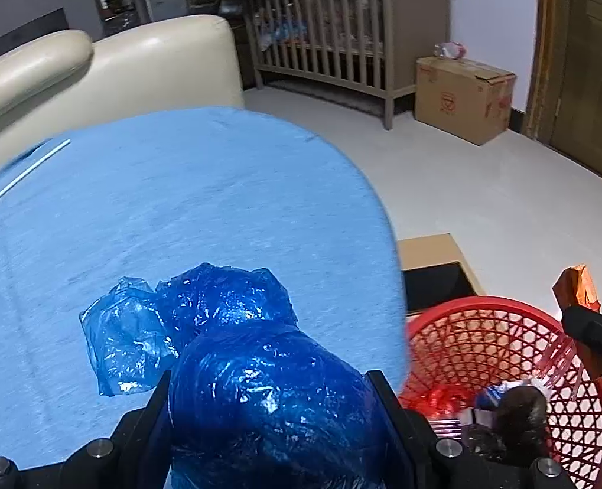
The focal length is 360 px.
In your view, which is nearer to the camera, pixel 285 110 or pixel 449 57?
pixel 449 57

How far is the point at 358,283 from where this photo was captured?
300 mm

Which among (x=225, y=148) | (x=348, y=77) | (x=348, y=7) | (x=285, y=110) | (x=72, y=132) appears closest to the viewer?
(x=225, y=148)

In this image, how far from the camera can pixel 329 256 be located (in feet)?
1.07

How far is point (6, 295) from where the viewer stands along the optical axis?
32.9 cm

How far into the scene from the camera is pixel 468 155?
1.64m

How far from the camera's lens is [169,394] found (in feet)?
0.32

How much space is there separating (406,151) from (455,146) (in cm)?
29.3

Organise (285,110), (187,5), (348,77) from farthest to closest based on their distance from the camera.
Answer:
(187,5)
(285,110)
(348,77)

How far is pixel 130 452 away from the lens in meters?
0.07

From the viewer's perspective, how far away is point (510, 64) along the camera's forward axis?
166.1cm

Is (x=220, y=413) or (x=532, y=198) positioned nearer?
(x=220, y=413)

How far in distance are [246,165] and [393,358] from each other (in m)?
0.32

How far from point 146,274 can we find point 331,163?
0.26 metres

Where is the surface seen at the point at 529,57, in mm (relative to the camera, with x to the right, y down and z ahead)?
(1289, -1077, 1541)

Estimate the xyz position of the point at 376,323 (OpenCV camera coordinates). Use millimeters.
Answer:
(58, 59, 270)

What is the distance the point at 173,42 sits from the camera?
0.72 meters

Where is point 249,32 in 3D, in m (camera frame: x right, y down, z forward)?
(-0.332, -1.522, 2.261)

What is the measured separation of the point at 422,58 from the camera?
5.708 ft

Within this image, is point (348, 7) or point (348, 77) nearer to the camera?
point (348, 7)

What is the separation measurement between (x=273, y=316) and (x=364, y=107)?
6.998ft

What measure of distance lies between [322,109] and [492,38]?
3.793 feet

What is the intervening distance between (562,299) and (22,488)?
0.28 metres
